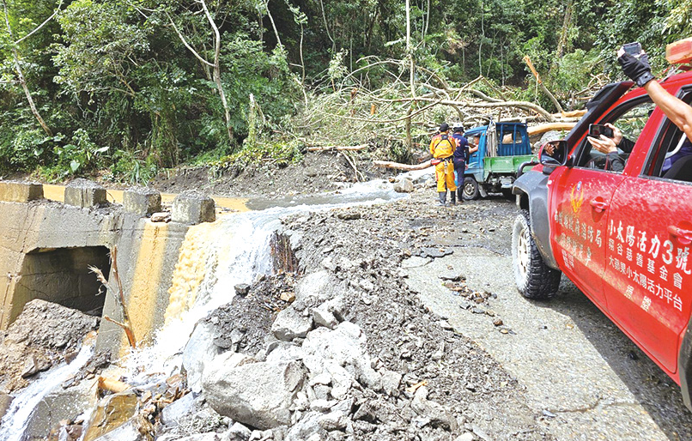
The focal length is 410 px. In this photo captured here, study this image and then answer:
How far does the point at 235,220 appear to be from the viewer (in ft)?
25.8

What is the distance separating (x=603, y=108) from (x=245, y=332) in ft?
14.1

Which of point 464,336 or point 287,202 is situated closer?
point 464,336

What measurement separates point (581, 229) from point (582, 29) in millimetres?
29570

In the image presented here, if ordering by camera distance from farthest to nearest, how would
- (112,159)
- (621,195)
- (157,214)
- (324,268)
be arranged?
(112,159) → (157,214) → (324,268) → (621,195)

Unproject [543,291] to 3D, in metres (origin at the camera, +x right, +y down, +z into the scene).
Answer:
(1.98, 0.71, 4.07)

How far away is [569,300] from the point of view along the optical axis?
417cm

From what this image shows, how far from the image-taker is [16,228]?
9422 mm

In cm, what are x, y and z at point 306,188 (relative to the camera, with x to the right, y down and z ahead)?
(-131, -106, 1335)

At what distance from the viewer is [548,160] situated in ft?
11.6

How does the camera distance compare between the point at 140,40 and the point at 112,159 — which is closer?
the point at 140,40

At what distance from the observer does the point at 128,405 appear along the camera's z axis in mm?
5202

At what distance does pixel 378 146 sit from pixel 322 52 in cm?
1176

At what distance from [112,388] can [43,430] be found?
1123 millimetres

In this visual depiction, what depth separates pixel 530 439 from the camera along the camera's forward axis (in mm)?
2410

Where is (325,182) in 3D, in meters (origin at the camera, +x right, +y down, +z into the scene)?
(-0.67, -1.26, 13.42)

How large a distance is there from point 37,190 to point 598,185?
37.0 ft

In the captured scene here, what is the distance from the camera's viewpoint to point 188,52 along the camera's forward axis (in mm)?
18413

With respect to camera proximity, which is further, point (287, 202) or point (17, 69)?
point (17, 69)

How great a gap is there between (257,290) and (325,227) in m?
1.52

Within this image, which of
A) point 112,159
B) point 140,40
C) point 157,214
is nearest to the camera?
point 157,214

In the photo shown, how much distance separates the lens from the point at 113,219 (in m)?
8.29

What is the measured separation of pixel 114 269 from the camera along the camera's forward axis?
7.07 meters
